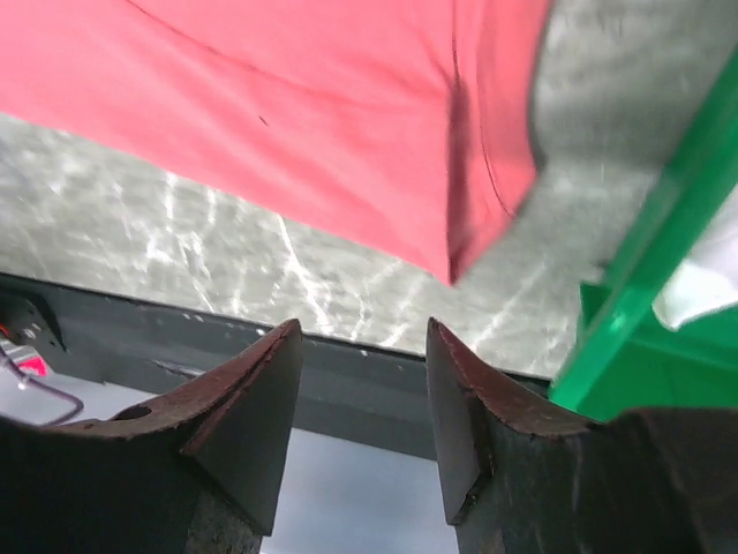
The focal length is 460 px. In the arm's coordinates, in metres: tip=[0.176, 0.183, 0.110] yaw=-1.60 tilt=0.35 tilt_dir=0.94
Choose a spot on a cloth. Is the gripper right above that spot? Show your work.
Cloth: pixel (362, 118)
Where the gripper would land: (426, 192)
Gap right in the picture ≈ -0.033 m
Gap up in the picture ≈ 0.032 m
Picture right, in the arm's axes = (cos(yaw), sin(yaw)) = (cos(-1.60), sin(-1.60)) = (-0.029, -1.000)
Picture up, in the arm's axes = (-sin(yaw), cos(yaw)) = (1.000, -0.029)
Move = gap right × picture right + gap up × picture up = -0.033 × (-0.029, -1.000) + 0.032 × (1.000, -0.029) = (0.033, 0.032) m
New position = tip + move = (0.176, 0.183) + (0.033, 0.032) = (0.209, 0.215) m
Distance to move = √(0.033² + 0.032²) = 0.046 m
Lined up (within 0.02 m)? 0.046 ≥ 0.02, so no
